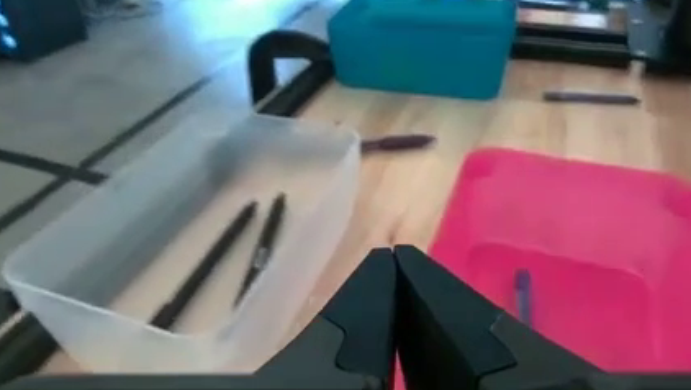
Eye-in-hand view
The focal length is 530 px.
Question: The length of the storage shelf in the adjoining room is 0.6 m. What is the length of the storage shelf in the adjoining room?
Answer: 0.6 m

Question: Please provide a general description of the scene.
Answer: A light wooden work surface holds a translucent white container, a bright pink container and a teal container, with several pen-like objects inside or beside them. Black gripper fingers extend into view from the bottom edge. A grey floor with dark lines is visible at the upper left.

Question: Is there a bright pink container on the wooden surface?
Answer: Yes, there is.

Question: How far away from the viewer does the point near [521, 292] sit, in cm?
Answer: 31.2 cm.

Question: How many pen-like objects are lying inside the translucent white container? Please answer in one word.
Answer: Two

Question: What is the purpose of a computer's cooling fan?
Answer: A cooling fan moves air through the computer to carry heat away from its components.

